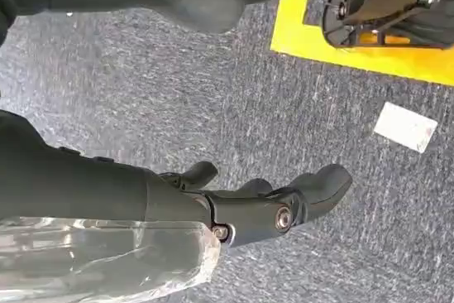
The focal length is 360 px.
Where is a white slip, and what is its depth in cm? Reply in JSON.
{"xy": [407, 127], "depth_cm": 56.4}
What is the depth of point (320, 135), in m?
0.650
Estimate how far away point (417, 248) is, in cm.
57.1
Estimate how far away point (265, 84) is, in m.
0.709
